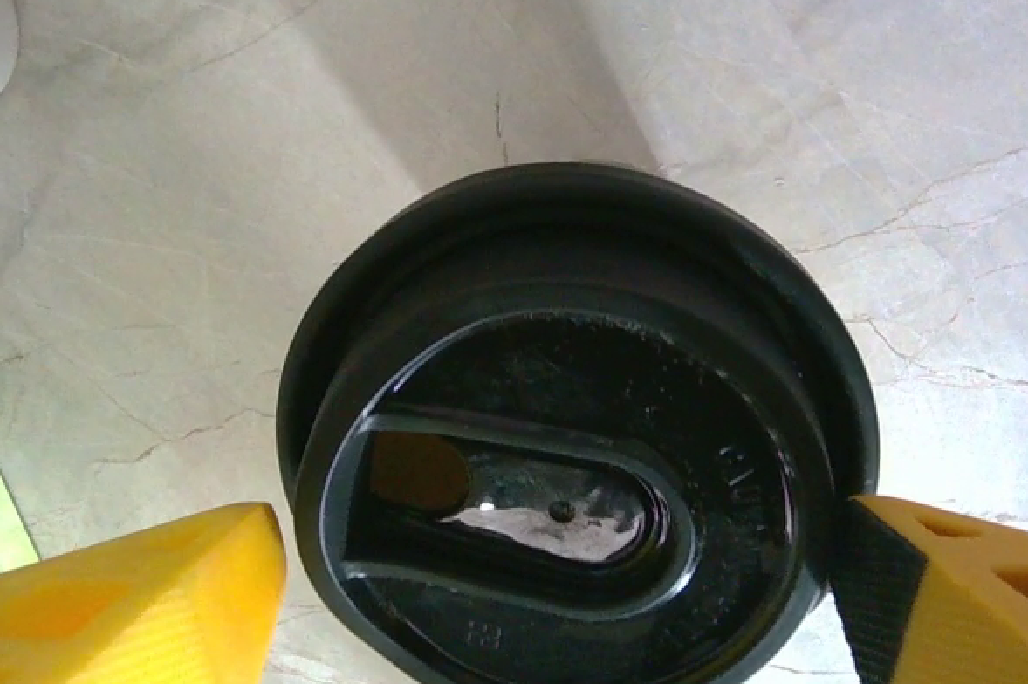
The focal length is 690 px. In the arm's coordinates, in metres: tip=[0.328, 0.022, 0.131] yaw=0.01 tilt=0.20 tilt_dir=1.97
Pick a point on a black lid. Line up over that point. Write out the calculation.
Black lid: at (576, 421)
Spot straight below the gripper: (558, 529)
Offset right in the picture ≈ 0.002 m
Offset up in the picture ≈ 0.018 m
Picture right, in the arm's axes = (cos(yaw), sin(yaw)) = (cos(0.01), sin(0.01)) = (1.000, 0.010)
Picture up, in the arm's axes = (-sin(yaw), cos(yaw)) = (-0.010, 1.000)
Move = offset right × picture right + offset up × picture up = 0.002 × (1.000, 0.010) + 0.018 × (-0.010, 1.000) = (0.002, 0.018) m
New position = tip + move = (0.328, 0.022) + (0.002, 0.018) = (0.330, 0.040) m
Length of the move = √(0.002² + 0.018²) = 0.018 m
Lined up before moving (within 0.02 m)? 0.018 < 0.02, so yes
